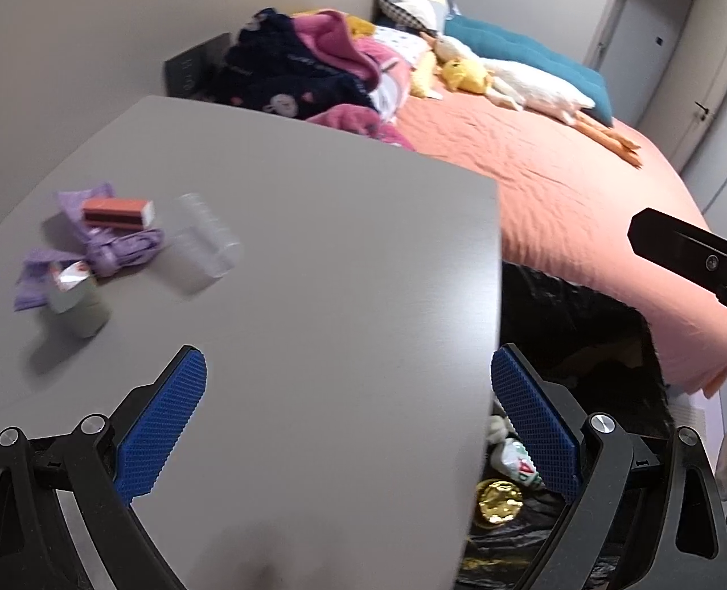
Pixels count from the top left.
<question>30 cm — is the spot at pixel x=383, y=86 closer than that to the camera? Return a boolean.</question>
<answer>false</answer>
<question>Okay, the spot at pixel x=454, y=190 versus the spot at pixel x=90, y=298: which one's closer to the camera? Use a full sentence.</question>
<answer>Comparing the spot at pixel x=454, y=190 and the spot at pixel x=90, y=298, the smaller distance from the camera belongs to the spot at pixel x=90, y=298.</answer>
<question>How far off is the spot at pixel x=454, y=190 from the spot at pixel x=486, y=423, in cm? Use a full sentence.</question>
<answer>The actual distance between the spot at pixel x=486, y=423 and the spot at pixel x=454, y=190 is close to 23.4 cm.</answer>
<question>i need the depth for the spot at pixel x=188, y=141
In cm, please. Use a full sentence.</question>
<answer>From where the picture was taken, the spot at pixel x=188, y=141 is about 32.4 cm away.</answer>
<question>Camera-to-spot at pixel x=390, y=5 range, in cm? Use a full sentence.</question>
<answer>Judging by eye, the spot at pixel x=390, y=5 is 123.6 cm from the camera.</answer>
